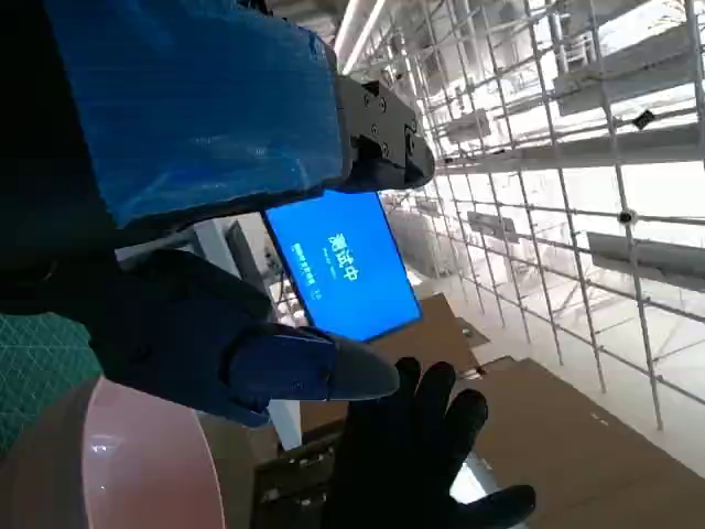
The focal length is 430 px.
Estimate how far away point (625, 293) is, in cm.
311.7
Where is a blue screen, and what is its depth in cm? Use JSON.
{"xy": [345, 265], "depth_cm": 130.3}
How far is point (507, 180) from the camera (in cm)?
413.7
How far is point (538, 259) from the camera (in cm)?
397.2
